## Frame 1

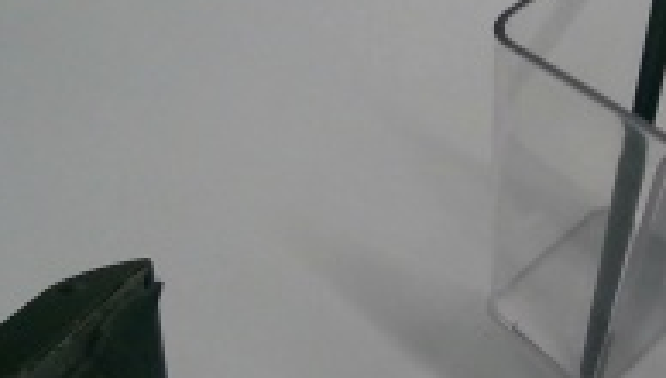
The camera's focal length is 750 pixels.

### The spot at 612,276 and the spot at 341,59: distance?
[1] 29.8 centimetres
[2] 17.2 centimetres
[2]

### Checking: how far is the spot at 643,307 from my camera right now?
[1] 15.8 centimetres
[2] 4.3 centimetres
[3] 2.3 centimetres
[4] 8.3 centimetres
[1]

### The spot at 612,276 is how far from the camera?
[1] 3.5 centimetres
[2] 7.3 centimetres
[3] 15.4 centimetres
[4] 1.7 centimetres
[3]

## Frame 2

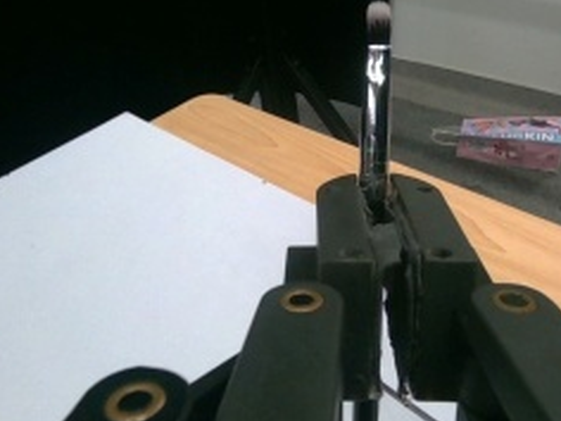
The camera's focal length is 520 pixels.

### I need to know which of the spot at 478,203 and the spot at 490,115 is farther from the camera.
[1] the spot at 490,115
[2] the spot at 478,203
[1]

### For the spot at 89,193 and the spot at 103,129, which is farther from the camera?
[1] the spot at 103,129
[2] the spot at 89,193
[1]

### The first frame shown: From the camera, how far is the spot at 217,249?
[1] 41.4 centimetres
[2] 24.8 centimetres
[2]

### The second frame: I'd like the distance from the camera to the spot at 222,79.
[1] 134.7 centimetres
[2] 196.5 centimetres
[1]

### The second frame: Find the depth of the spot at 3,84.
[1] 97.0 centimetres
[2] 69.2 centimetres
[1]

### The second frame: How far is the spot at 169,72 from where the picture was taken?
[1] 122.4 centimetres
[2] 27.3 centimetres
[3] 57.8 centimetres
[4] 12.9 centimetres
[1]

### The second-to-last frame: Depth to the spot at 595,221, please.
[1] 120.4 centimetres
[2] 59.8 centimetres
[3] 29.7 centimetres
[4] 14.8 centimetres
[4]

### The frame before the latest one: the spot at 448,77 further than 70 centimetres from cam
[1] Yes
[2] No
[2]

